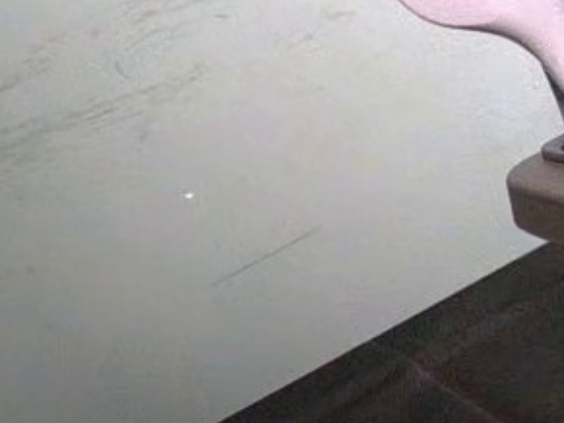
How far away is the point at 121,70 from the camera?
661 mm

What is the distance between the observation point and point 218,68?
695 mm

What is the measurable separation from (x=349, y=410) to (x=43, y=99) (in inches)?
15.43

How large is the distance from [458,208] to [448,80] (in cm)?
13.3

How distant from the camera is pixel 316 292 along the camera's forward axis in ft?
2.57

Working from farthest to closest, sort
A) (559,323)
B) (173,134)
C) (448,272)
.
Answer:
1. (448,272)
2. (173,134)
3. (559,323)

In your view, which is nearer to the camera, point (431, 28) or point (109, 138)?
point (109, 138)

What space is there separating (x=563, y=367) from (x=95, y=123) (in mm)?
436

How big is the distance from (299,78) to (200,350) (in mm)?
276

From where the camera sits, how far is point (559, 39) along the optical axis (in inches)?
6.70

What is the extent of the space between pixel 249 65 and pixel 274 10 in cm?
5.2

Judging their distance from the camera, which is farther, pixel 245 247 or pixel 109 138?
pixel 245 247

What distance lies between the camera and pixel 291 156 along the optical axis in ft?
2.43

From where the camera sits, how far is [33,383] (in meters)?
0.68

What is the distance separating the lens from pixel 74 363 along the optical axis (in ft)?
2.28

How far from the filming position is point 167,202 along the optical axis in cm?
70.0

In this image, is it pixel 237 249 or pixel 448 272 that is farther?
pixel 448 272

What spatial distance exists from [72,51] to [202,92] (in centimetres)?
11.9

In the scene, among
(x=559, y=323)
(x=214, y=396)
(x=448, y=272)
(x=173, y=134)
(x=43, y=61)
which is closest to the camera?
(x=559, y=323)

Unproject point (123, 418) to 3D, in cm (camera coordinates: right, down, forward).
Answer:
(-15.6, 20.3, 72.7)

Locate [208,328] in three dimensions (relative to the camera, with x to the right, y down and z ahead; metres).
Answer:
(-0.073, 0.115, 0.742)

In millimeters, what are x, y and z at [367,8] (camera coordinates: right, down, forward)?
(77, -186, 741)

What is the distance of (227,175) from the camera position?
71.7 cm
